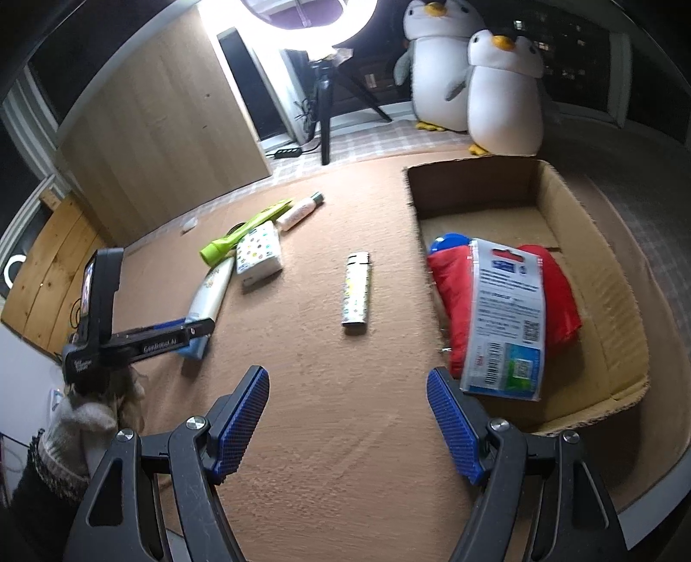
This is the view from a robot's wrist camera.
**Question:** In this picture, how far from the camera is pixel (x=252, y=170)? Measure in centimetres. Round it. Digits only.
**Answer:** 45

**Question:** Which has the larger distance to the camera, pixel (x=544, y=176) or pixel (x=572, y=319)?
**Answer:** pixel (x=544, y=176)

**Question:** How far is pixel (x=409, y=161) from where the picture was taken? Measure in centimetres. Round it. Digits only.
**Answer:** 36

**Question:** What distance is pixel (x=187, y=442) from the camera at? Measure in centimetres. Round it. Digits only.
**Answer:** 6

